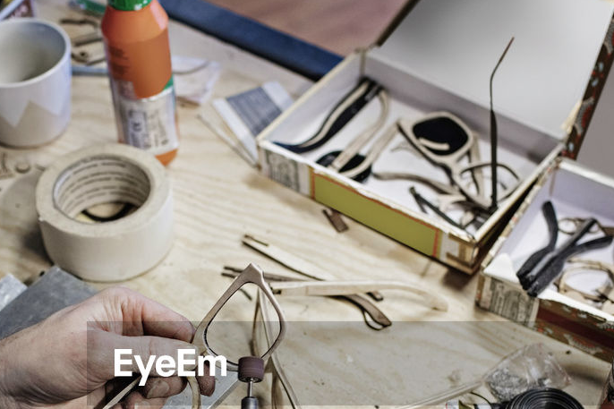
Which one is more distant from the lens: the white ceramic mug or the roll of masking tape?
The white ceramic mug

